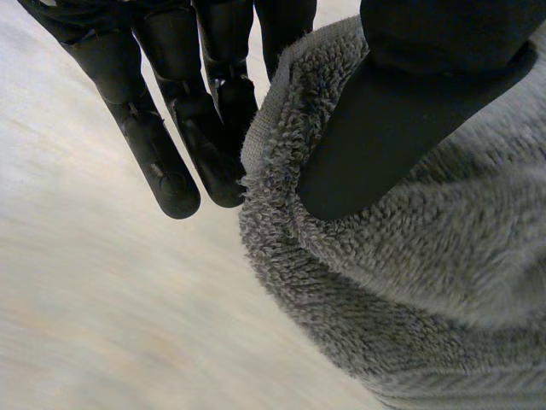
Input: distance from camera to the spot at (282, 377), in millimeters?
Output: About 508 mm.
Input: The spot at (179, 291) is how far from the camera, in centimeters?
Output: About 53.4 cm.
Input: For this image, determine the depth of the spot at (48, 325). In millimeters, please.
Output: About 500 mm.
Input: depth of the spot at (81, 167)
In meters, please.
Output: About 0.573 m.
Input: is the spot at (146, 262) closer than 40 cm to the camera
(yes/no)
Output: No.
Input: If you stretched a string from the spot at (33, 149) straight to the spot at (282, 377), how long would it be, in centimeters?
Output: About 56.3 cm.
